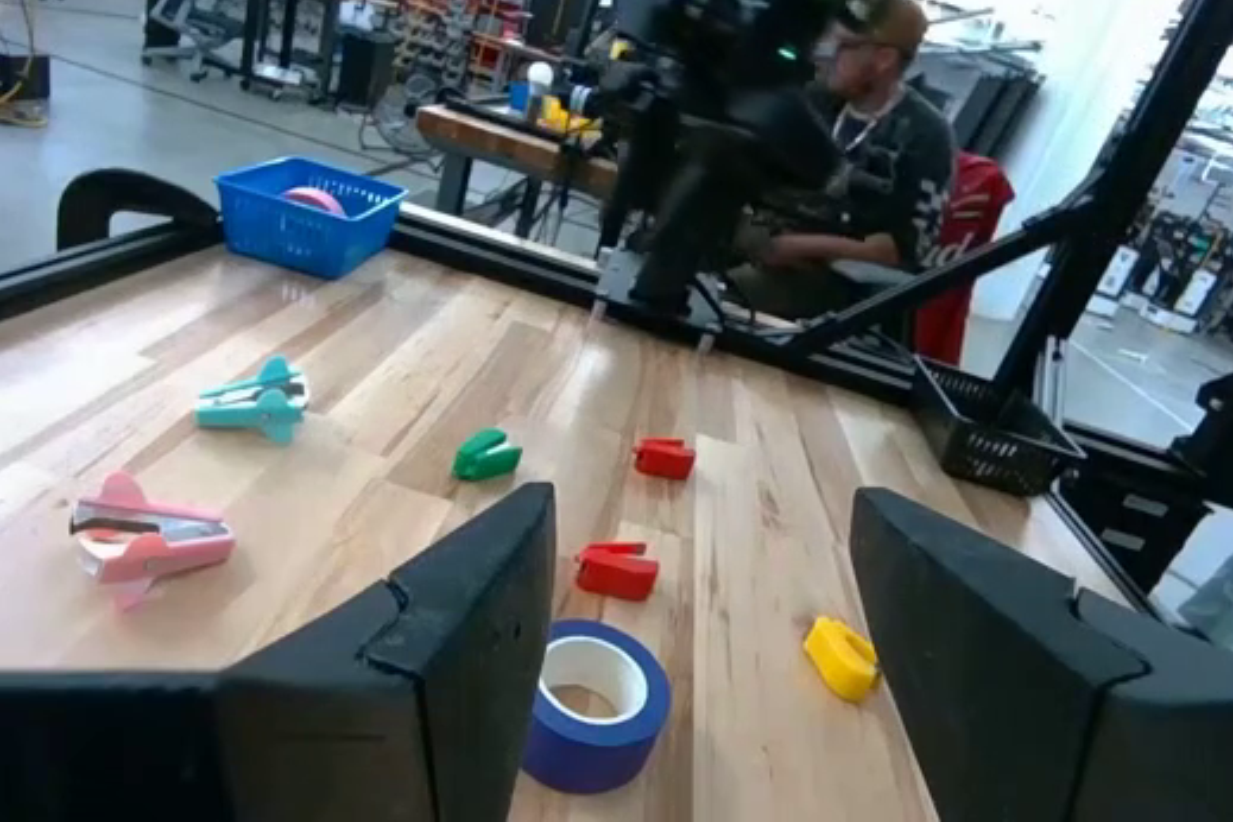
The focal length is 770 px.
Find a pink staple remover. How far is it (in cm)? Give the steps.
Location: (148, 540)
Endpoints: (73, 509), (196, 566)
Span in pixels = √((196 - 73)² + (566 - 509)²) = 136 px
Real span ≈ 5.3 cm
Depth = focal length · real span / span in pixels = 770 · 5.3 / 136 = 30.0 cm
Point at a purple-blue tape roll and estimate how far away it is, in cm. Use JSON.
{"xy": [585, 751], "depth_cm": 27.3}
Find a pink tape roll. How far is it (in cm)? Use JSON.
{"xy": [312, 195], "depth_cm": 67.4}
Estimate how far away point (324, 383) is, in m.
0.50
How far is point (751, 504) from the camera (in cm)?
52.2
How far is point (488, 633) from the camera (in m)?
0.07
